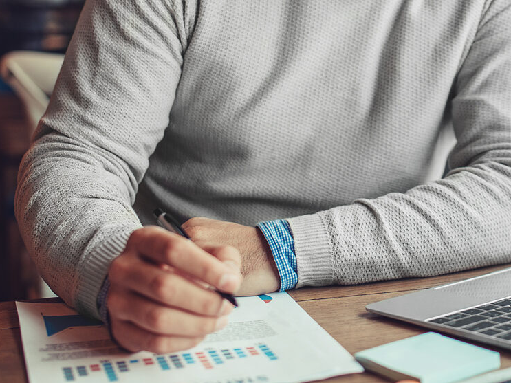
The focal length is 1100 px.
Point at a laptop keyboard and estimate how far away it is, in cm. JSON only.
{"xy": [509, 316], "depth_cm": 93.8}
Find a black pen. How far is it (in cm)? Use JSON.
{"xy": [179, 231], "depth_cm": 109.5}
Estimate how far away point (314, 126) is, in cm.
135.4
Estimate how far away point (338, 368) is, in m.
0.842
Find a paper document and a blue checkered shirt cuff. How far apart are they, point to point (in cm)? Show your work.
Paper document: pixel (203, 366), depth ≈ 85.5 cm
Blue checkered shirt cuff: pixel (281, 250), depth ≈ 106.6 cm
Difference in the image plane ≈ 10.2 cm
Depth difference = 106.6 - 85.5 = 21.1 cm
Straight-line distance = sqrt(difference in the image plane^2 + depth difference^2) = sqrt(10.2^2 + 21.1^2) = 23.4 cm
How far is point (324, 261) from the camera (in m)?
1.072
